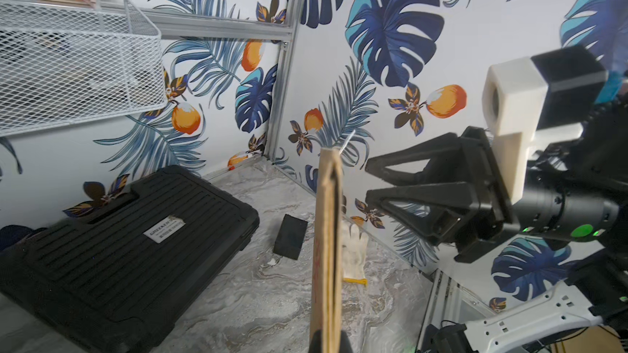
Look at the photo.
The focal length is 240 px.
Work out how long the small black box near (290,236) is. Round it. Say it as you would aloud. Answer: Eleven centimetres.
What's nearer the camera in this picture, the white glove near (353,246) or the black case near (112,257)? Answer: The black case.
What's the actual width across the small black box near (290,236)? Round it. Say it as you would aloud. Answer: Seven centimetres.
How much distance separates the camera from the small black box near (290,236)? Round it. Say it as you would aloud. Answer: Sixty-six centimetres.
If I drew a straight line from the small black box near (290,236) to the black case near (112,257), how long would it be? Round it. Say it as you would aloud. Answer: Thirty-six centimetres.
